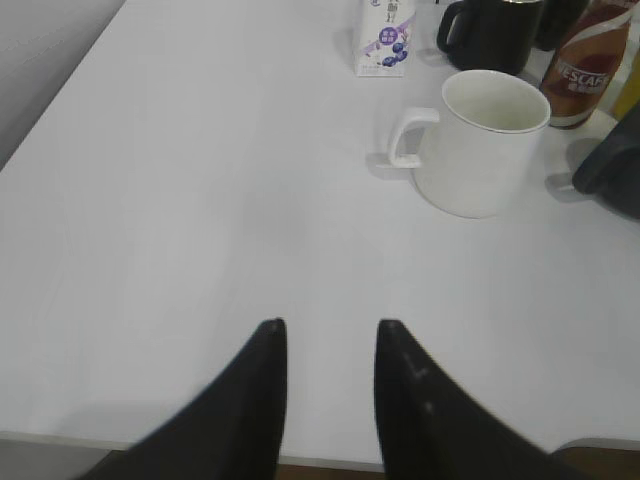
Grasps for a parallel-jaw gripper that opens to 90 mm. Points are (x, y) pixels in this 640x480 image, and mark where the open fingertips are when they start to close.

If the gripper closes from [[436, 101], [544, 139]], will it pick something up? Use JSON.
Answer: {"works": true}

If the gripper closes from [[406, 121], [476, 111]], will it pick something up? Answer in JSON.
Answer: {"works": false, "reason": "too_narrow"}

